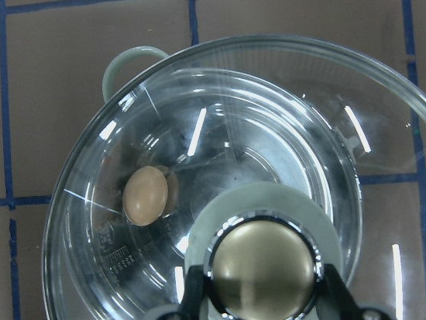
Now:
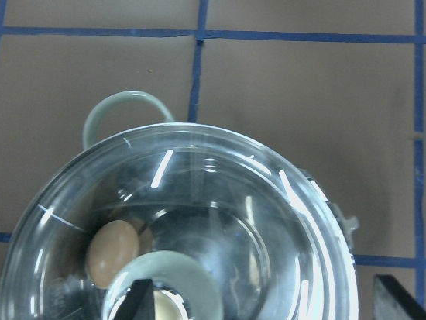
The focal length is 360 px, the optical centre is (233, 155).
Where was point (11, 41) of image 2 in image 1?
[16, 20]
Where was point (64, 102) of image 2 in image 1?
[75, 71]
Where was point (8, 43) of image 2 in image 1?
[13, 22]
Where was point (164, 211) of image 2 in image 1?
[185, 155]
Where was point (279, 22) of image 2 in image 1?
out of view
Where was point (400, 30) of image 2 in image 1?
out of view
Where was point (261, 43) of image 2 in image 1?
out of view
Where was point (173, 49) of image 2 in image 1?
[168, 6]
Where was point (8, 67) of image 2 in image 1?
[17, 44]
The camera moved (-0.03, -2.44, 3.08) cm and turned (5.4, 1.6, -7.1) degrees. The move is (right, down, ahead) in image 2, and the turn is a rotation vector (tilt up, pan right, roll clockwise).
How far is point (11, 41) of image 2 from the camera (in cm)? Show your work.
Same point in image 1: (16, 20)
Lens distortion: small
Corrected for the turn = (16, 20) rotated by (-5.4, -1.6, 7.1) degrees = (26, 30)
Parallax in x = 26 - 11 = 15 px
Pixels from centre = 26 - 233 = -207 px
Depth = (focal length × move right - pixels from centre × move ahead) / parallax = (360 × (-0.03) - (-207) × 3.08) / 15 = (-10.8 - (-637.56)) / 15 = 626.76 / 15 = 41.8 cm
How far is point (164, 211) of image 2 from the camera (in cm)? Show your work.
Same point in image 1: (185, 155)
Lens distortion: small
Corrected for the turn = (185, 155) rotated by (-5.4, -1.6, 7.1) degrees = (173, 182)
Parallax in y = 182 - 211 = -29 px
Pixels from centre = 182 - 155 = 27 px
Depth = (focal length × move down - pixels from centre × move ahead) / parallax = (360 × (-2.44) - 27 × 3.08) / (-29) = (-878.4 - 83.16) / (-29) = -961.56 / (-29) = 33.2 cm
